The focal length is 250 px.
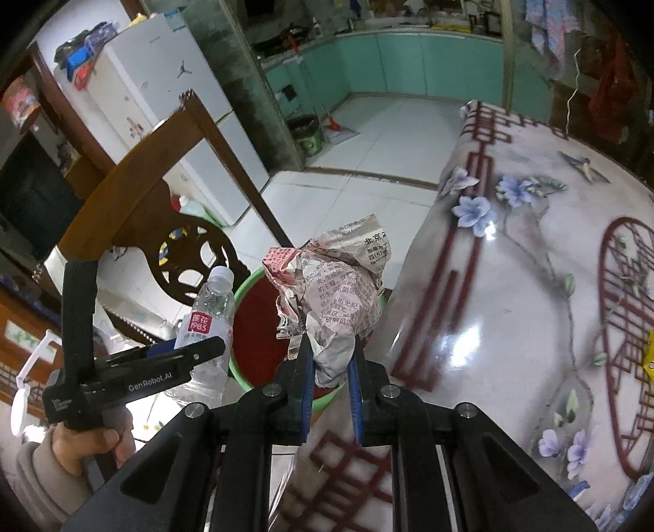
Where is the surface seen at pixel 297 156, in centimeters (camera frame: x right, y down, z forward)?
(-20.6, -81.7, 157.6)

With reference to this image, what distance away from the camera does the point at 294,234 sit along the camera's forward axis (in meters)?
1.350

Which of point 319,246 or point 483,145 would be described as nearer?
point 319,246

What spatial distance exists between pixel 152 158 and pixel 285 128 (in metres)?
1.309

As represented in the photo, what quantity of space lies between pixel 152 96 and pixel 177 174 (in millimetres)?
518

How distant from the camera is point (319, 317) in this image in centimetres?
11.0

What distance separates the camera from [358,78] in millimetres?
1979

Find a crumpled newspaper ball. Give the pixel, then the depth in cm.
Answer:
(331, 287), 11.4 cm

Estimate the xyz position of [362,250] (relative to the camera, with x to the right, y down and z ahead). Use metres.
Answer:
(0.017, -0.013, 0.123)

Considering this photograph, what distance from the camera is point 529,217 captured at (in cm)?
23.9

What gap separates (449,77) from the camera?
1531 millimetres

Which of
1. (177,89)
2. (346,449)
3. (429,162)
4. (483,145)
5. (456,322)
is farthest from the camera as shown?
(429,162)

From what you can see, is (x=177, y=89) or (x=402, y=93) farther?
(x=402, y=93)

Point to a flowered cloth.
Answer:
[531,287]

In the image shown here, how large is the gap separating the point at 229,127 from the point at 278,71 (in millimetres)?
622

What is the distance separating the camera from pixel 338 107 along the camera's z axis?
2.087 m

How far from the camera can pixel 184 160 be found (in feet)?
3.544

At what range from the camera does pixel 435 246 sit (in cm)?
25.9

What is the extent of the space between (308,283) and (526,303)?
0.225m
